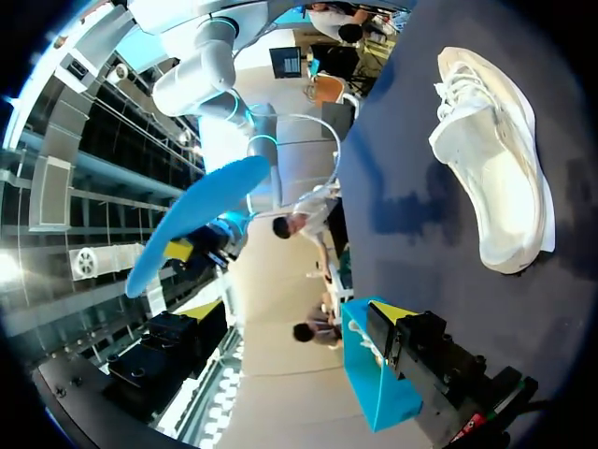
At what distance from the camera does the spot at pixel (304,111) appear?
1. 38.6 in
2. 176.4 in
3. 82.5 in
3.
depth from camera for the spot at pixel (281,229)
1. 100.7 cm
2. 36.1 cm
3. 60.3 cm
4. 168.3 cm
4.
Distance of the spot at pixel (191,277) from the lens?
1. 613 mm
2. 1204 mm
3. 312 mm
3.
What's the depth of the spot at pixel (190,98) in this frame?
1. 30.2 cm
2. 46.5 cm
1.
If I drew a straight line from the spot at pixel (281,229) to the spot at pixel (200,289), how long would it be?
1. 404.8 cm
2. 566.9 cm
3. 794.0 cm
2.
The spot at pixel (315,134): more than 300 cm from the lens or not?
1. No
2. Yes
1.
